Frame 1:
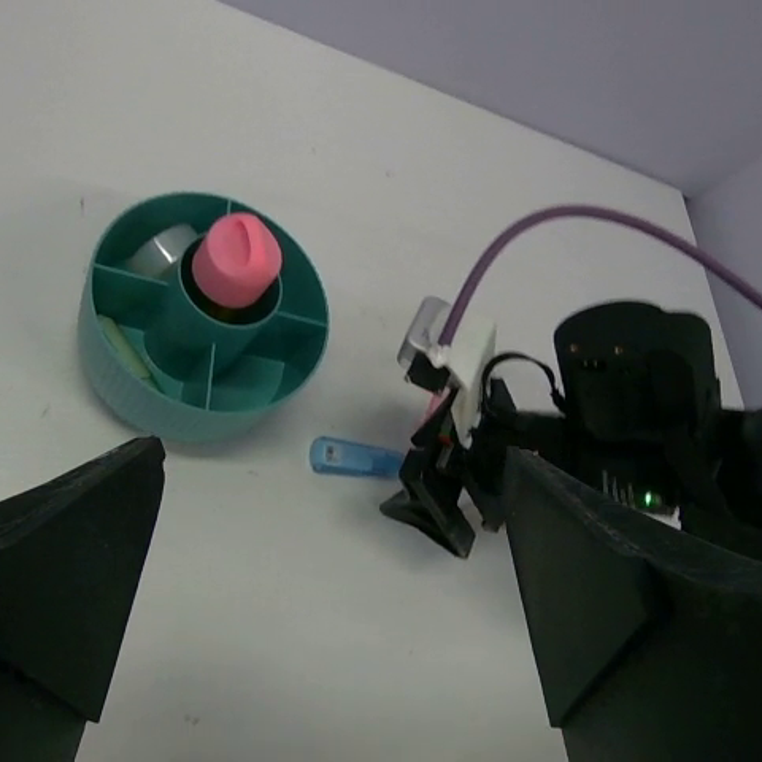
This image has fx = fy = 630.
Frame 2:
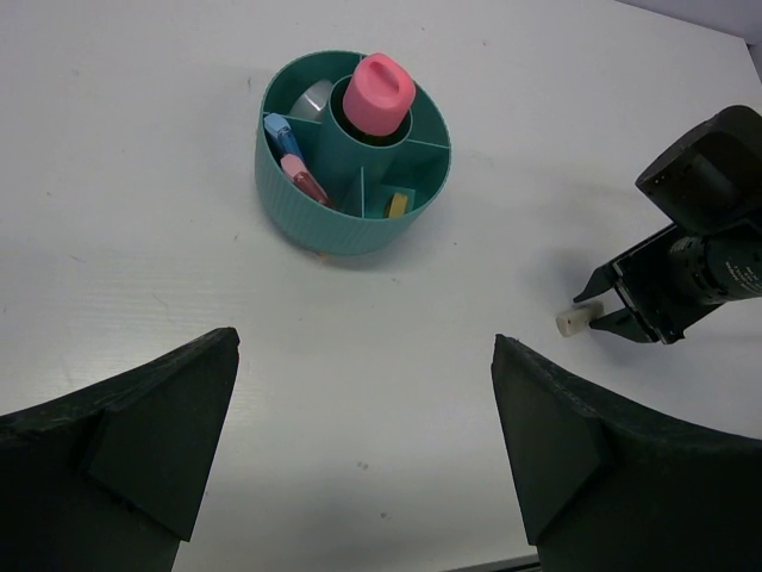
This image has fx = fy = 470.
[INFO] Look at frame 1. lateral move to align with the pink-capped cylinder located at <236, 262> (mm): 56 left
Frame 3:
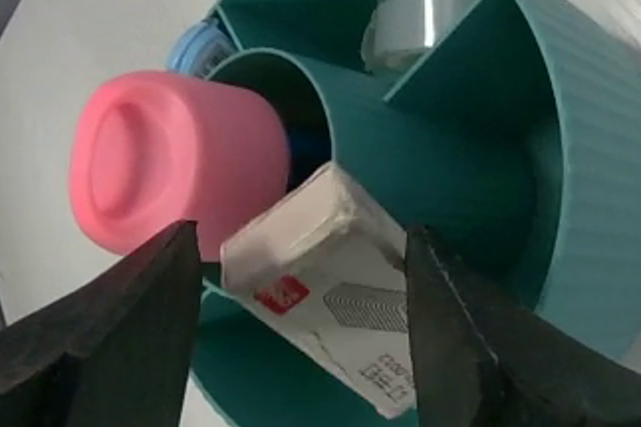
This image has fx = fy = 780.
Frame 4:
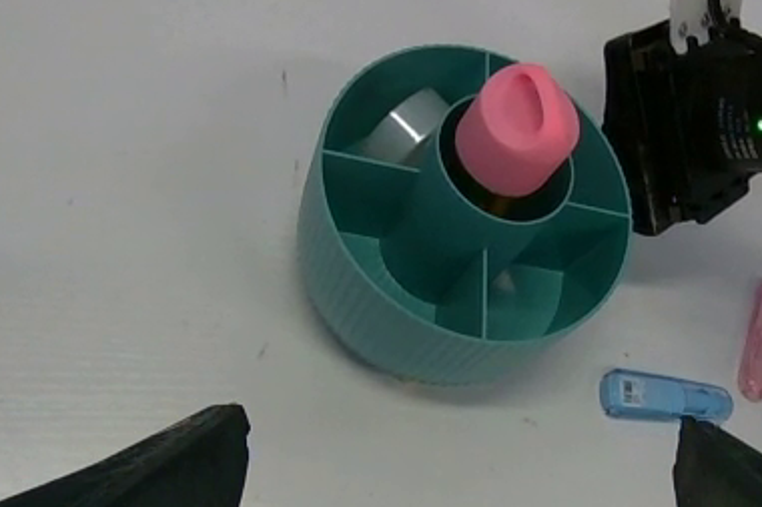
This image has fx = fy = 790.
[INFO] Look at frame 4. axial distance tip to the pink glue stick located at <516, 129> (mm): 165
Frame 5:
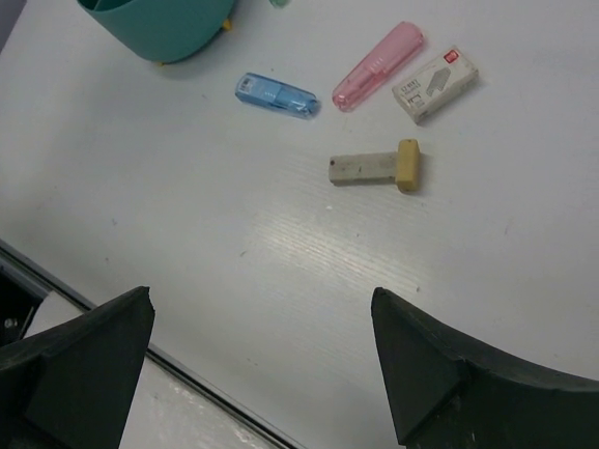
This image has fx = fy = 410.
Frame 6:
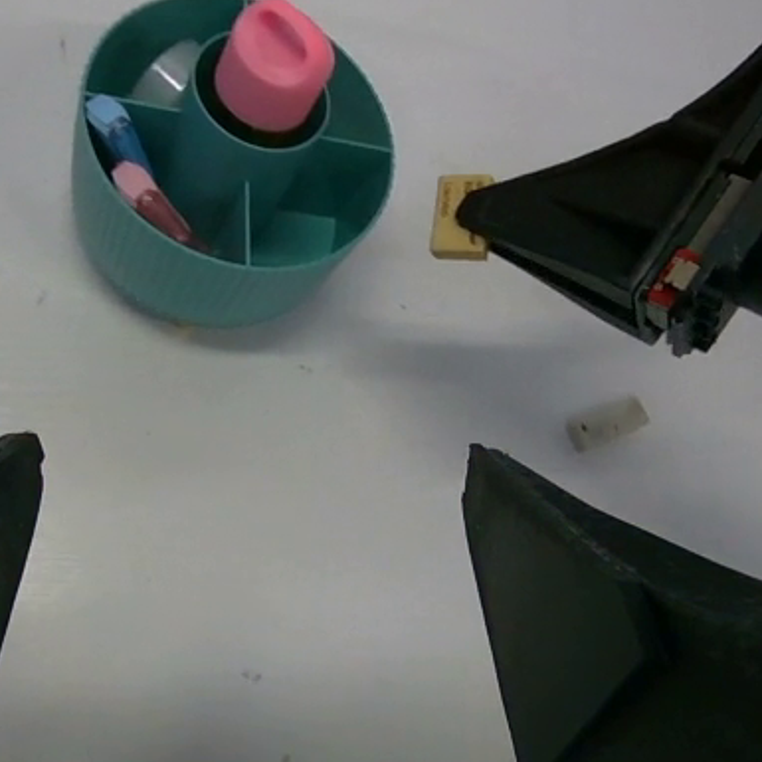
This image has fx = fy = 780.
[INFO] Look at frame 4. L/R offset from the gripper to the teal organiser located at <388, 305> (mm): 35 left
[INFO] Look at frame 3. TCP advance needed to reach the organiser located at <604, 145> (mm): 28
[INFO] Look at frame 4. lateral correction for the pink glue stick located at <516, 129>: right
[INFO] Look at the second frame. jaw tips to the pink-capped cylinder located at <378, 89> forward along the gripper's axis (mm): 202
